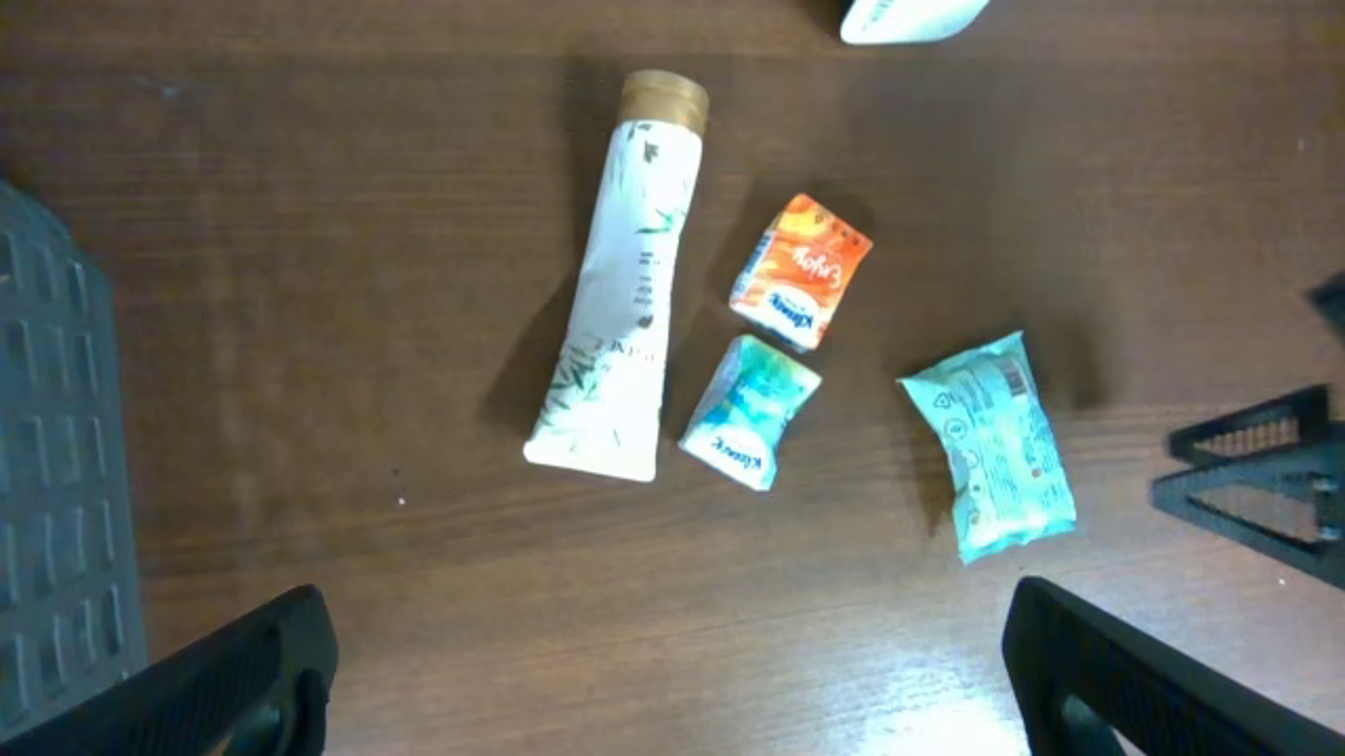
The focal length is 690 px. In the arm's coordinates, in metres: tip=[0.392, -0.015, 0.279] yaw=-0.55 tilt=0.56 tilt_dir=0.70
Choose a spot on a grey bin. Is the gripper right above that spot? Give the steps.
Grey bin: pixel (72, 626)
Where the gripper would land: (569, 478)
Gap right in the picture ≈ -0.194 m
Gap up in the picture ≈ -0.052 m
Picture right, in the arm's axes = (cos(yaw), sin(yaw)) = (cos(-0.55), sin(-0.55)) = (0.853, -0.523)
Picture up, in the arm's axes = (-sin(yaw), cos(yaw)) = (0.523, 0.853)
Move = gap right · picture right + gap up · picture up = -0.194 · (0.853, -0.523) + (-0.052) · (0.523, 0.853) = (-0.193, 0.057) m
Goal = tip + move = (0.392, -0.015) + (-0.193, 0.057) = (0.199, 0.042) m
Length of the move = √((-0.193)² + 0.057²) = 0.201 m
Lined up (within 0.02 m)? 0.201 ≥ 0.02, so no
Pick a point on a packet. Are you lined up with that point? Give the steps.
Packet: pixel (974, 395)
Where the gripper would land: (569, 478)
Gap right in the picture ≈ 0.231 m
Gap up in the picture ≈ 0.049 m
Picture right, in the arm's axes = (cos(yaw), sin(yaw)) = (cos(-0.55), sin(-0.55)) = (0.853, -0.523)
Picture up, in the arm's axes = (-sin(yaw), cos(yaw)) = (0.523, 0.853)
Move = gap right · picture right + gap up · picture up = 0.231 · (0.853, -0.523) + 0.049 · (0.523, 0.853) = (0.223, -0.079) m
Goal = tip + move = (0.392, -0.015) + (0.223, -0.079) = (0.615, -0.094) m
Length of the move = √(0.223² + (-0.079)²) = 0.237 m
Lined up (within 0.02 m)? 0.237 ≥ 0.02, so no
